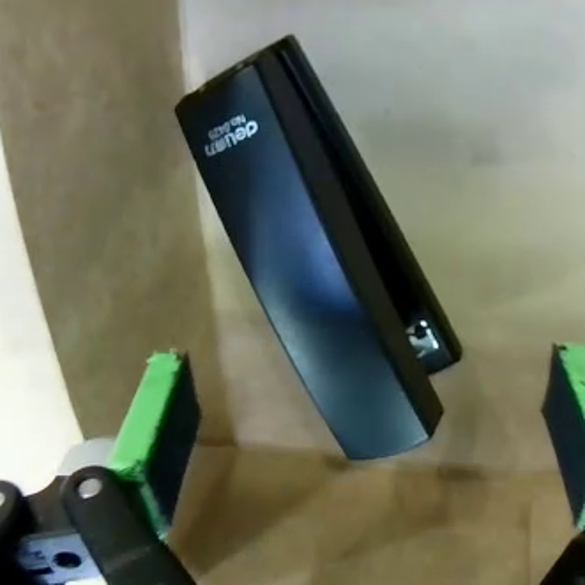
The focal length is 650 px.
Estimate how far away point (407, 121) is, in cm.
18.8
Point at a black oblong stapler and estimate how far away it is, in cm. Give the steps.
Location: (322, 255)
Endpoints: (227, 71), (423, 443)
Span in pixels = sqrt((423 - 227)**2 + (443 - 71)**2) = 420 px
True span ~ 11.5 cm
Distance = focal length * true span / span in pixels = 650 * 11.5 / 420 = 17.8 cm
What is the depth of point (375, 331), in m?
0.168
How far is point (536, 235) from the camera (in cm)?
19.4
